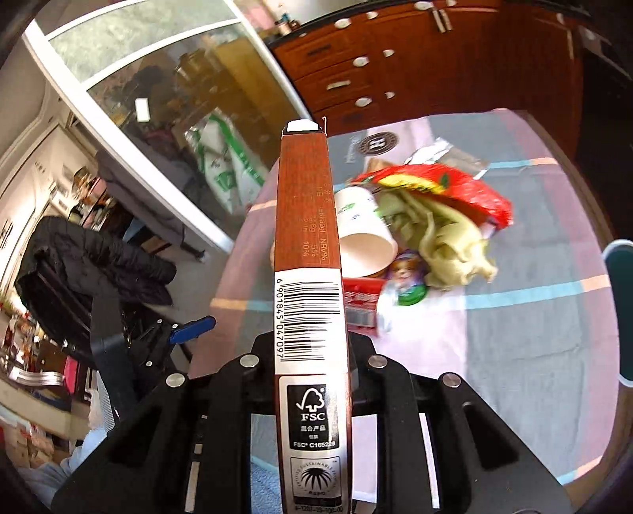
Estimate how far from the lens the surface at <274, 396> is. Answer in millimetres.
64 mm
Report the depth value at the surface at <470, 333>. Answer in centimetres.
19.3 cm
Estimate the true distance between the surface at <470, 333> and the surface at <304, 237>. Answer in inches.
8.1 in
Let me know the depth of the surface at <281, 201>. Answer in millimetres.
96 mm
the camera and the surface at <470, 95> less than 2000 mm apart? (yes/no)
Yes
